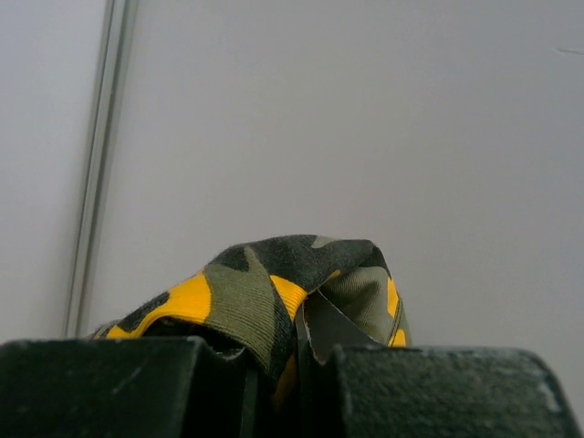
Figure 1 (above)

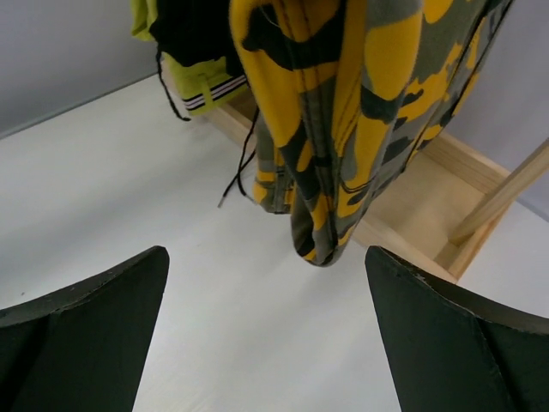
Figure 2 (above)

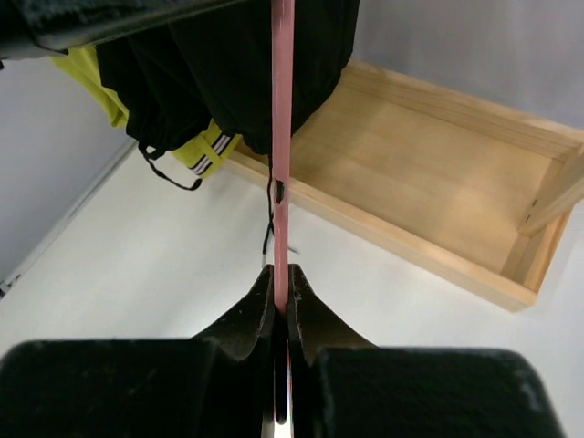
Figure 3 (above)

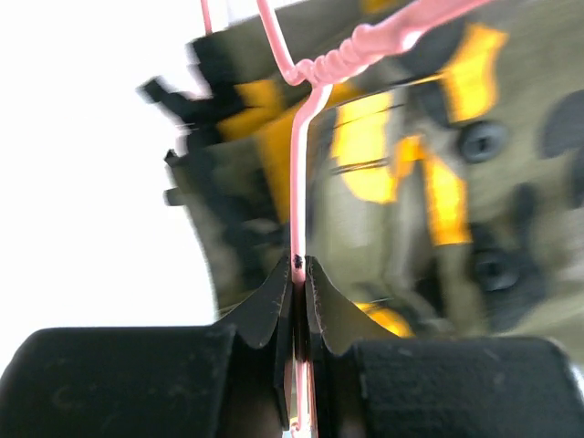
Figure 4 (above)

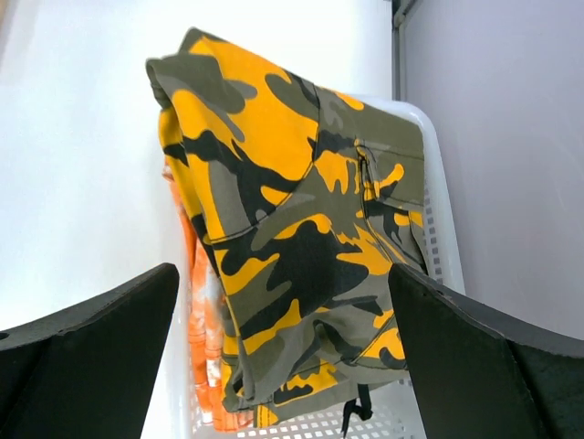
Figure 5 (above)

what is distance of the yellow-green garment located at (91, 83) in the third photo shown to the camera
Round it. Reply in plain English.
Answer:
Roughly 37 centimeters.
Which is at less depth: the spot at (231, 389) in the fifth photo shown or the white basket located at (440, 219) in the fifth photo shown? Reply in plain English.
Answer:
That's the spot at (231, 389) in the fifth photo shown.
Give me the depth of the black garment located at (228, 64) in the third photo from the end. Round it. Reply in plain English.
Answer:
The depth is 27 centimeters.
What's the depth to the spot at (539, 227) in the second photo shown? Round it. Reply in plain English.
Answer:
Looks like 51 centimeters.
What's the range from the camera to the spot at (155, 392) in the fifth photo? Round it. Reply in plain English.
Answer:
It's 36 centimeters away.
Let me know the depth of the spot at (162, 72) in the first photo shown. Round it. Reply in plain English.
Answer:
Depth: 51 centimeters.
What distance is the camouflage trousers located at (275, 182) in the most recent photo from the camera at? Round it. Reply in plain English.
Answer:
The camouflage trousers located at (275, 182) in the most recent photo sits about 22 centimeters away.
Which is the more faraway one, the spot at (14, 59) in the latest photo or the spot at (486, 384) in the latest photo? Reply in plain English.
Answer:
Probably the spot at (14, 59) in the latest photo.
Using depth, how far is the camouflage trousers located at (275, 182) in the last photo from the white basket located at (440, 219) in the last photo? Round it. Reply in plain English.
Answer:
About 22 centimeters.
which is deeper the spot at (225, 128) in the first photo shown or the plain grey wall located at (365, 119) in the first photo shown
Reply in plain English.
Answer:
The spot at (225, 128) in the first photo shown, I'd say.
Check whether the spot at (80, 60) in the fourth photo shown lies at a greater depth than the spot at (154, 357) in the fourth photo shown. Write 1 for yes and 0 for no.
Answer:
1
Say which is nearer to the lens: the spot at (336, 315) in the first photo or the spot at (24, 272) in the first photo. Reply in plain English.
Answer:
That's the spot at (336, 315) in the first photo.
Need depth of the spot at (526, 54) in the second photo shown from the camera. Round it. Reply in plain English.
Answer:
45 centimeters or so.
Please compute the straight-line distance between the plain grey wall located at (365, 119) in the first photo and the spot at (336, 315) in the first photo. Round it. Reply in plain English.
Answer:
I'd say 27 centimeters.
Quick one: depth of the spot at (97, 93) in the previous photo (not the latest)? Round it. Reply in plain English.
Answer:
Depth: 42 centimeters.
